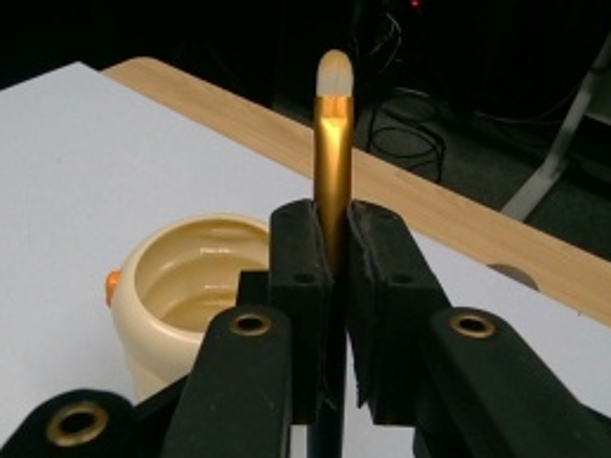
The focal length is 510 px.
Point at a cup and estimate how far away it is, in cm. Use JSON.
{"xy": [175, 282], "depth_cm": 30.1}
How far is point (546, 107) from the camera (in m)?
1.85
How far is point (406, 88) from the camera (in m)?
2.07
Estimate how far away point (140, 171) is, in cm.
47.5
